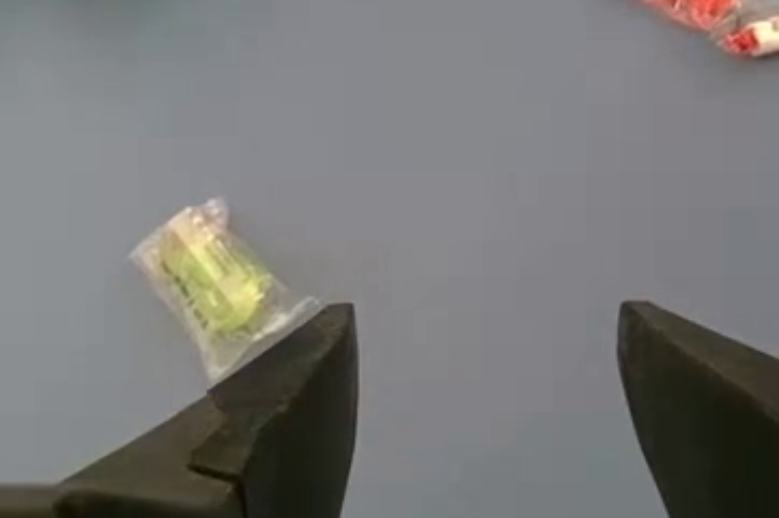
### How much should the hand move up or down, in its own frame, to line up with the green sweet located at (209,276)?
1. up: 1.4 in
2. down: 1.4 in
2. down: 1.4 in

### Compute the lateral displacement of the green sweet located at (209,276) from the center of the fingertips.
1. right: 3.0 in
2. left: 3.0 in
2. left: 3.0 in

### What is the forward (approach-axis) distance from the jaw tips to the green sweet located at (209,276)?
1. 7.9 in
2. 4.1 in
2. 4.1 in

